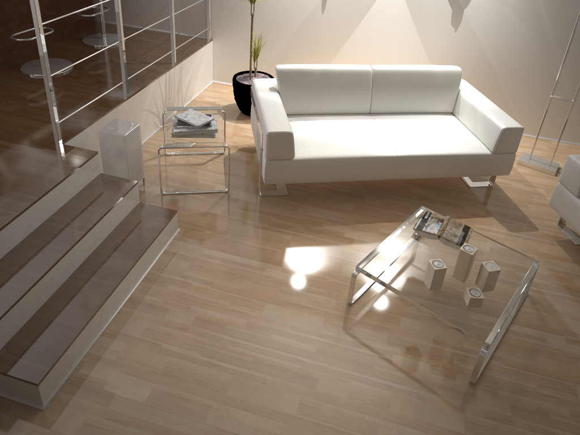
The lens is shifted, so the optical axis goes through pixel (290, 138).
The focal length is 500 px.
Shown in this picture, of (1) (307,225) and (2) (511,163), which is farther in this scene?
(2) (511,163)

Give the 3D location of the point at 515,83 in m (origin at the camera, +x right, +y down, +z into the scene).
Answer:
(1.99, -0.48, 4.37)

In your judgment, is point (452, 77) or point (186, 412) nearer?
point (186, 412)

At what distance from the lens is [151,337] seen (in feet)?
7.75

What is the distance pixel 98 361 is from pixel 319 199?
1.71m

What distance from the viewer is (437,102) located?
385 cm

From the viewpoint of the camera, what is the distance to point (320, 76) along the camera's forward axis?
364 centimetres

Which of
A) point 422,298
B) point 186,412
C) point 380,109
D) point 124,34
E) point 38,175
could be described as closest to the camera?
point 186,412

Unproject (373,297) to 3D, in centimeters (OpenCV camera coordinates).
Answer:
(45, 86, 268)

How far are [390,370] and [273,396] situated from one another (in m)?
0.56

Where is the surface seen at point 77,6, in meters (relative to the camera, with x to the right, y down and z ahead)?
(-2.07, -1.28, 4.83)

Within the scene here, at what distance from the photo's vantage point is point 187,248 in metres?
2.92

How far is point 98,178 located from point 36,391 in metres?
1.25

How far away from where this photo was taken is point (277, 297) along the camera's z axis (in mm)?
2638

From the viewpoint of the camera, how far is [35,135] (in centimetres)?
306

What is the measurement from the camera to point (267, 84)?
12.1ft

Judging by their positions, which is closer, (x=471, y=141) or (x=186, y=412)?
(x=186, y=412)

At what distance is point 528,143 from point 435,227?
7.09ft

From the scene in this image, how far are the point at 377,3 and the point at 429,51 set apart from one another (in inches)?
25.1

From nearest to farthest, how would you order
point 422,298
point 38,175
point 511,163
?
1. point 422,298
2. point 38,175
3. point 511,163

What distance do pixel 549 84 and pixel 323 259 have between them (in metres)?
2.74

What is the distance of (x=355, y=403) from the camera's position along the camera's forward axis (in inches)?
84.2

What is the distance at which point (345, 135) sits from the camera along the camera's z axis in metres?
3.45
